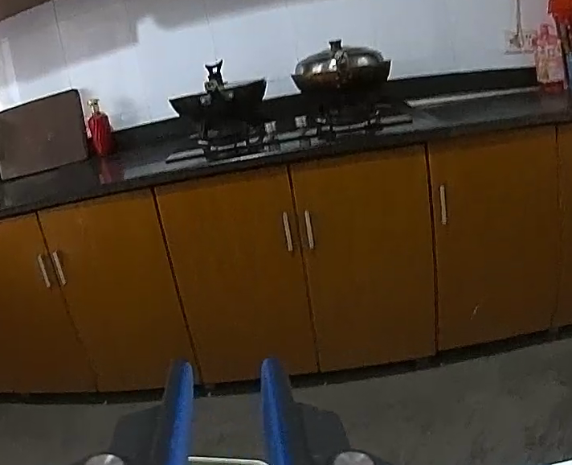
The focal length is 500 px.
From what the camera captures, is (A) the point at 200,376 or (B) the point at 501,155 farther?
(A) the point at 200,376

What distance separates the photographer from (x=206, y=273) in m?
1.427

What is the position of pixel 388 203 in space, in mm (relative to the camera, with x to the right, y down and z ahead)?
(285, -82, 1350)

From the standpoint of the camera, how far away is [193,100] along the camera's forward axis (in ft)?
4.751

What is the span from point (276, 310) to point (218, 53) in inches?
38.67

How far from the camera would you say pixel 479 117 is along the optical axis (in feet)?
4.346

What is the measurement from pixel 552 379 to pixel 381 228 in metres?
0.738

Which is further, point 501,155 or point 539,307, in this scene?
point 539,307

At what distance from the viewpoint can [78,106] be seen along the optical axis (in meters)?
1.788

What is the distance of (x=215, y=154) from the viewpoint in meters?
1.415

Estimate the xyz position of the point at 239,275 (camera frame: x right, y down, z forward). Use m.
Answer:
(-0.136, 0.124, 1.426)

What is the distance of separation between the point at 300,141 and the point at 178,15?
800 mm

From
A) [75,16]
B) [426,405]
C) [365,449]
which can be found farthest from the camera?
[75,16]

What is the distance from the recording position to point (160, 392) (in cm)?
161.4

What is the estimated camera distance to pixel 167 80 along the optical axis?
1803 millimetres

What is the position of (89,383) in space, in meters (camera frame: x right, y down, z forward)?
(-0.682, 0.530, 1.579)

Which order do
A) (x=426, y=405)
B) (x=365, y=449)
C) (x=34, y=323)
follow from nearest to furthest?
1. (x=365, y=449)
2. (x=426, y=405)
3. (x=34, y=323)

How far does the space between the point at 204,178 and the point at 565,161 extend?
1063mm

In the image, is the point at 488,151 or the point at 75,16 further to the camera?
the point at 75,16

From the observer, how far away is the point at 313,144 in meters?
1.319

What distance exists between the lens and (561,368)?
1.379m

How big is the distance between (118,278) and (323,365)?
698 millimetres

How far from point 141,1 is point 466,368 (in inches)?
69.38
